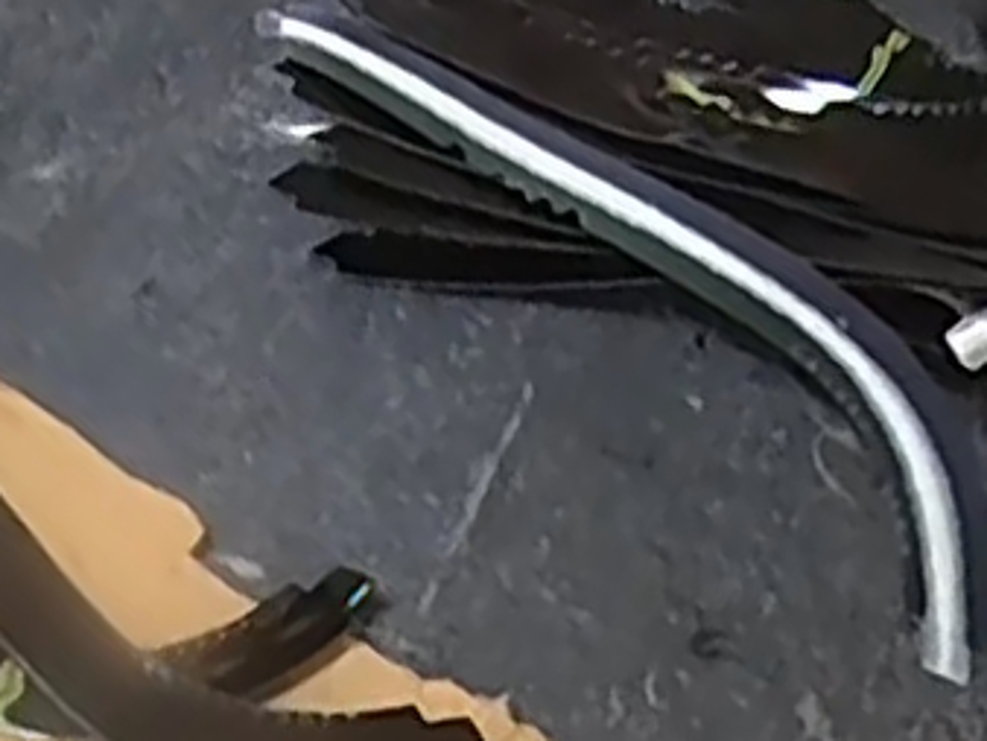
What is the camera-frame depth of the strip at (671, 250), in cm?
36.5
